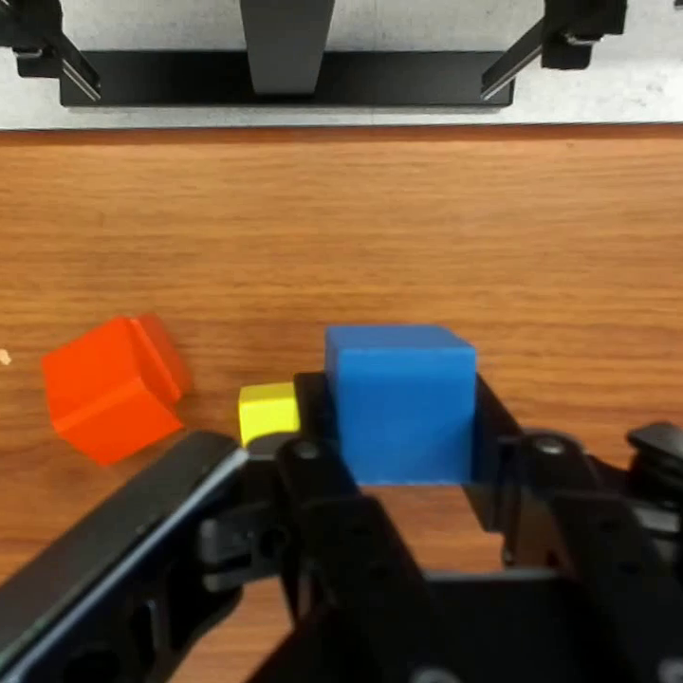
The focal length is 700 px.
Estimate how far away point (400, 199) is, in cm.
23.3
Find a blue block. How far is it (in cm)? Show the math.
Position in the image: (402, 407)
Endpoints: (334, 406), (476, 406)
Span in pixels = 476 − 334 = 142 px
True span ≈ 3.1 cm
Distance from the camera = focal length × true span ÷ span in pixels = 700 × 3.1 ÷ 142 = 15.3 cm
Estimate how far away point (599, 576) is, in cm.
8.6
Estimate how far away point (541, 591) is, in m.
0.093
